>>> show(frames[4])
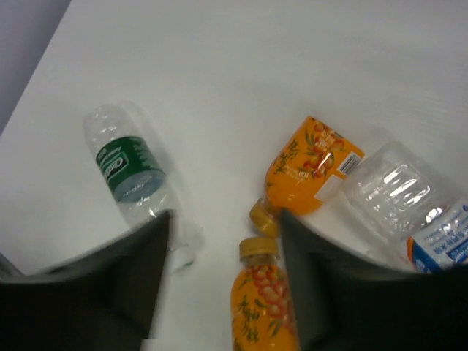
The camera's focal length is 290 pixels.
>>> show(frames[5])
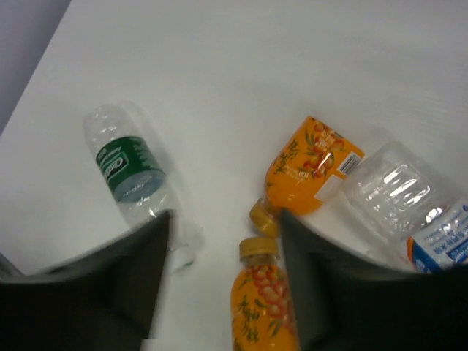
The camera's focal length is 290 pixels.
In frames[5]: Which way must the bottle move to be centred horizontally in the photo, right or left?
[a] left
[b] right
a
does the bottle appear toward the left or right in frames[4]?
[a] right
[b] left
a
